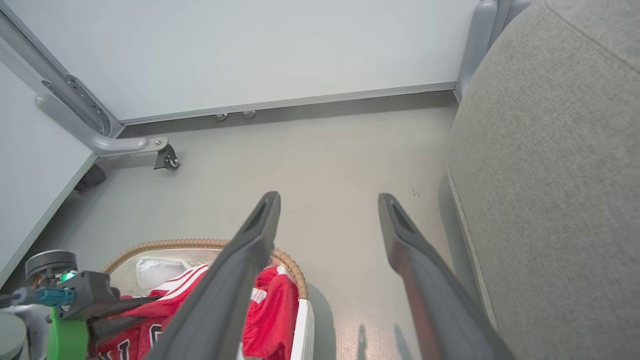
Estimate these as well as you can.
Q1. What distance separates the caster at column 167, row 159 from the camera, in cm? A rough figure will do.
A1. Roughly 60 cm.

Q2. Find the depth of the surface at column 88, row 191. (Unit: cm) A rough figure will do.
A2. Roughly 66 cm.

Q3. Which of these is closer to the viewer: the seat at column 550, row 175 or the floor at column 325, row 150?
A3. The seat.

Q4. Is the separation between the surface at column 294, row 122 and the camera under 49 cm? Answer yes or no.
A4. No.

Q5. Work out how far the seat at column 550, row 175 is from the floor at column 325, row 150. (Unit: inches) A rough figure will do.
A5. Roughly 18 in.

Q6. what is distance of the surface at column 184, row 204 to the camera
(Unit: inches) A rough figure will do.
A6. Roughly 22 in.

